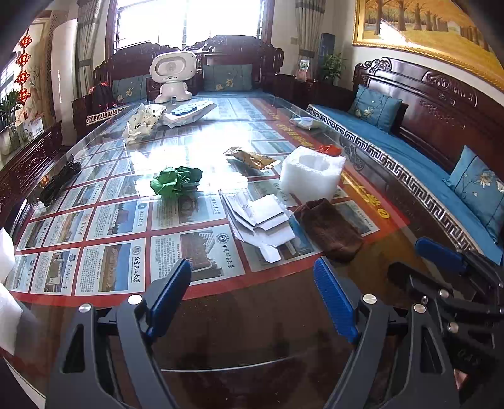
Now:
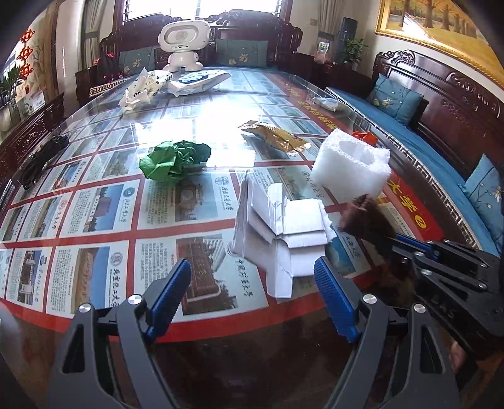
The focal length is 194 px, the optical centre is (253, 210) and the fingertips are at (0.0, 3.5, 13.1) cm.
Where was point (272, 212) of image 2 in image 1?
[246, 211]
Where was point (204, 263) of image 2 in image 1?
[200, 248]
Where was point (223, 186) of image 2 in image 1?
[212, 198]
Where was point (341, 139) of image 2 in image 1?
[302, 154]
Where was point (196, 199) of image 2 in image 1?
[193, 208]
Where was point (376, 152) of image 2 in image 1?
[332, 160]
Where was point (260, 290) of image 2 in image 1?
[239, 263]
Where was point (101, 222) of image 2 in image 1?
[122, 227]
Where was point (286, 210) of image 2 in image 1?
[254, 209]
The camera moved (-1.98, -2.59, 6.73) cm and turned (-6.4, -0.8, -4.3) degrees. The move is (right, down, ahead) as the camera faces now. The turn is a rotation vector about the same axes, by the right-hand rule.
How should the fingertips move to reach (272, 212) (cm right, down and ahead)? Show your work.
In image 1: (246, 211)
Lens distortion: small
Without the rotation = (246, 211) rotated by (6.4, 0.8, 4.3) degrees = (249, 189)
Parallax in x = 249 − 272 = -23 px
Pixels from centre = 249 − 253 = -4 px
Depth = (focal length × move right − pixels from centre × move ahead) ÷ parallax = (194 × (-1.98) − (-4) × 6.73) ÷ (-23) = (-384.12 − (-26.92)) ÷ (-23) = -357.2 ÷ (-23) = 15.5 cm
Right of the camera = (x − centre x) × depth ÷ focal length = (272 − 253) × 15.5 ÷ 194 = 1.5 cm
Down from the camera = (y − centre y) × depth ÷ focal length = (212 − 210) × 15.5 ÷ 194 = 0.2 cm
Offset = (right, down, depth) − fingertips = (1.5, 0.2, 15.5) − (0.0, 3.5, 13.1) = (1.5, -3.3, 2.4) cm
Would closing now pinch that exact spot? no
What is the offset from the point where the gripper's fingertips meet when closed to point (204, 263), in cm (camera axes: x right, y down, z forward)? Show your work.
In image 1: (200, 248)
Lens distortion: small
Without the rotation = (200, 248) rotated by (6.4, 0.8, 4.3) degrees = (202, 222)
Parallax in y = 222 − 263 = -41 px
Pixels from centre = 222 − 210 = 12 px
Depth = (focal length × move down − pixels from centre × move ahead) ÷ parallax = (194 × (-2.59) − 12 × 6.73) ÷ (-41) = (-502.46 − 80.76) ÷ (-41) = -583.22 ÷ (-41) = 14.2 cm
Right of the camera ≈ -3.7 cm
Down from the camera ≈ 4.1 cm
Offset = (right, down, depth) − fingertips = (-3.7, 4.1, 14.2) − (0.0, 3.5, 13.1) = (-3.7, 0.6, 1.1) cm
Would closing now pinch that exact spot? maybe
